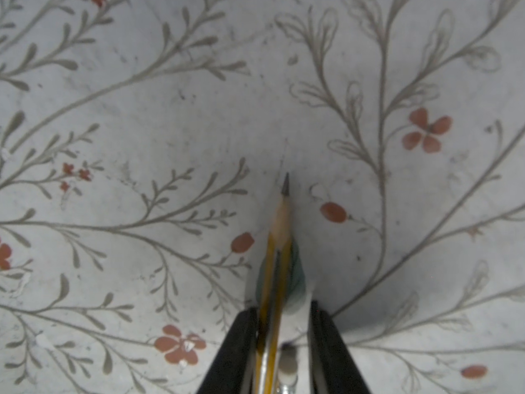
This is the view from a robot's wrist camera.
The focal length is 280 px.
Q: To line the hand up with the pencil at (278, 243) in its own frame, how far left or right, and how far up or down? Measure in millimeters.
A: left 3 millimeters / up 28 millimeters
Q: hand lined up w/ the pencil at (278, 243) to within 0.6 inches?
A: no
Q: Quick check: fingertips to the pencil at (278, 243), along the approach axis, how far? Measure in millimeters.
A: around 6 millimeters
